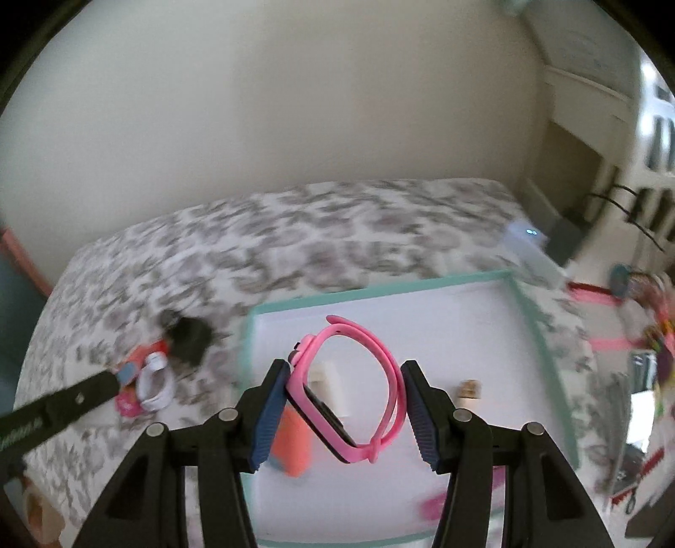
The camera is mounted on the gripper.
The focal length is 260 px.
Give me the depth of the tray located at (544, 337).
~20.0 cm

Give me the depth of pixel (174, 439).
~6.5 cm

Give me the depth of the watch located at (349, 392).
~22.7 cm

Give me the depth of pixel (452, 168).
~44.4 cm

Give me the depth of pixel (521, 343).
~22.8 cm

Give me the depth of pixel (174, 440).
~6.5 cm

